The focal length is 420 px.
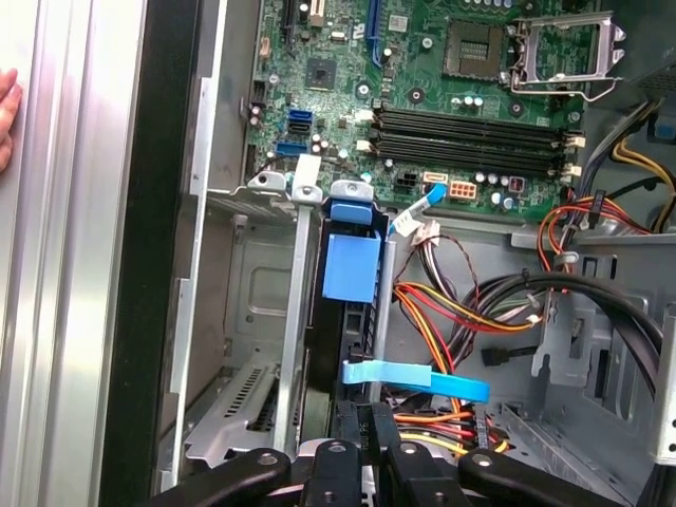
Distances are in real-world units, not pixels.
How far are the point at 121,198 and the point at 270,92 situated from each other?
0.468ft

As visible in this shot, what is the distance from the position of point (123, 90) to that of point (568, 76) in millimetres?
330

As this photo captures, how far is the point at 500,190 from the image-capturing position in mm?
306

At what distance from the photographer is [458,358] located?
25.9 centimetres

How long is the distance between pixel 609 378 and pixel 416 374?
0.231 m

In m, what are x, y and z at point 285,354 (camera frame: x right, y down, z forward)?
(-0.022, 0.039, 0.173)

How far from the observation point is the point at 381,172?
30.5cm

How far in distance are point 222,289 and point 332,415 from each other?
15.8 cm

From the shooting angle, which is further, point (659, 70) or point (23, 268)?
point (23, 268)

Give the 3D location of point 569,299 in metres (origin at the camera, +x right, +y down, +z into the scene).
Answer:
(0.150, 0.026, 0.269)

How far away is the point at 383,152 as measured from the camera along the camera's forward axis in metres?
0.301

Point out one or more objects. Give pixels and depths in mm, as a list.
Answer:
- motherboard [475,95]: 305 mm
- disk [351,318]: 176 mm

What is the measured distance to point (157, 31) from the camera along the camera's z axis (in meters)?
0.148

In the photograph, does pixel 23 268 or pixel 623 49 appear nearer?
pixel 623 49

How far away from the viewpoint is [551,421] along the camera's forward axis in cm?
30.6

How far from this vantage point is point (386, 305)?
0.584 ft

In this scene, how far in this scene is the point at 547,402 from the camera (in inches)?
12.33

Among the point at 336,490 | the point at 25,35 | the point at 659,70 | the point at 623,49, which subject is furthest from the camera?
the point at 25,35
